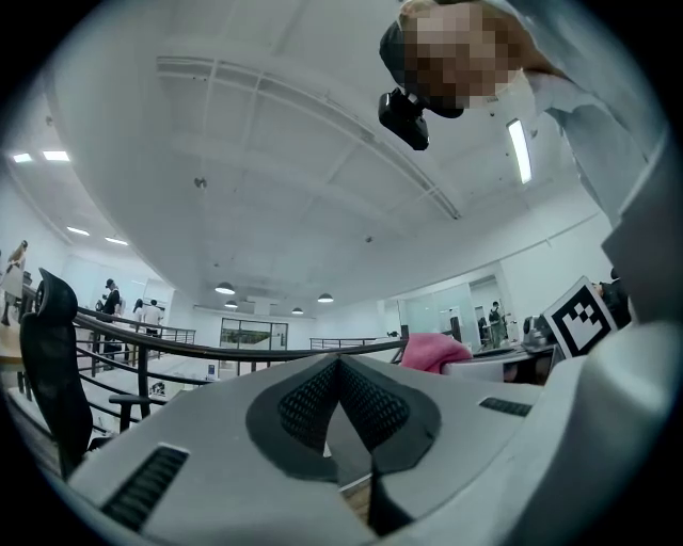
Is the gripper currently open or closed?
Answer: The gripper appears to be closed, with its fingertips meeting.
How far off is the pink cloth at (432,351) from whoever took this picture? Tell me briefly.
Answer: About 0.18 m.
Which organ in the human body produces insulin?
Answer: The pancreas
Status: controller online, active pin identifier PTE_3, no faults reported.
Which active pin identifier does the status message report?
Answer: PTE_3
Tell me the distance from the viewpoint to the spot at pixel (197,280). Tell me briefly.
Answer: Around 4.66 m.
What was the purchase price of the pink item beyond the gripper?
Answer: The price of the pink item cannot be determined from the photo.
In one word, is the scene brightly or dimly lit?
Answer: Brightly
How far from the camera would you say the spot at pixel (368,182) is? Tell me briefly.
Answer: It's roughly 2.59 m from the lens.
